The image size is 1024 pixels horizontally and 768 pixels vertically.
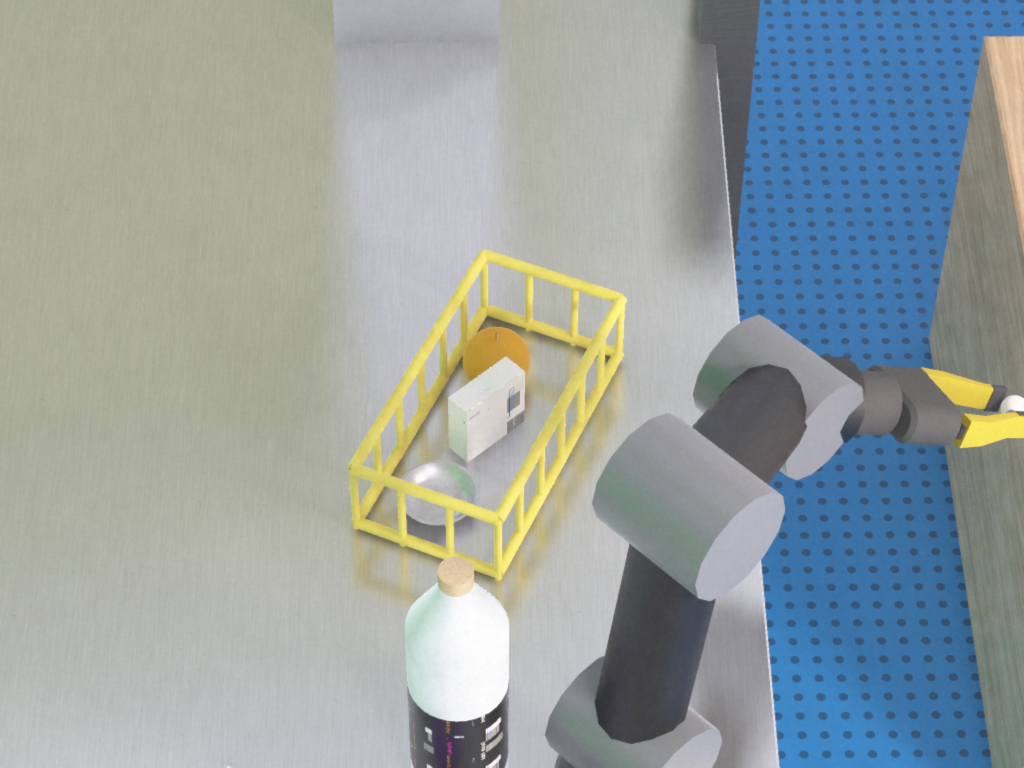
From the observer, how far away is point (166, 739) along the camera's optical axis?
250.7cm

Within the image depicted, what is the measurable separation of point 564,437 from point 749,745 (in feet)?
1.215

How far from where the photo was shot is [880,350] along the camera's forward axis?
3913mm

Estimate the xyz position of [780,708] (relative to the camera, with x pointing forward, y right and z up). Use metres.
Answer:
(3.516, 0.345, -0.417)

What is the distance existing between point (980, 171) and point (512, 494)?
1176 millimetres

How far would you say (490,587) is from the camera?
2.620m

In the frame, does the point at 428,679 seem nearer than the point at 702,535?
No

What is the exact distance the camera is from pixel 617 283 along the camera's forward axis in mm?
2877

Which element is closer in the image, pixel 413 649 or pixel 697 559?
pixel 697 559

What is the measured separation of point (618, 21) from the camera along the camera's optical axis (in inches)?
123.67

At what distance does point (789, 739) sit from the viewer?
3.485m

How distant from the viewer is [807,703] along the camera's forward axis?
3.521m

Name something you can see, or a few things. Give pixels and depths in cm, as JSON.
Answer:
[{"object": "bowl", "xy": [443, 483], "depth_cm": 269.6}, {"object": "bottle", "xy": [457, 673], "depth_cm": 228.2}]

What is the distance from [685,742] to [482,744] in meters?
0.179

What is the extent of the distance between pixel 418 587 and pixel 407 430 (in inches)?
7.28

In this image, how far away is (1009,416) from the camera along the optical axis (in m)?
2.588

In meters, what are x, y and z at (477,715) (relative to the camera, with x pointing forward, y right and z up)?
(2.336, -0.029, -0.283)

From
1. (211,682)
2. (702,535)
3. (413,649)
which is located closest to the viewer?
(702,535)
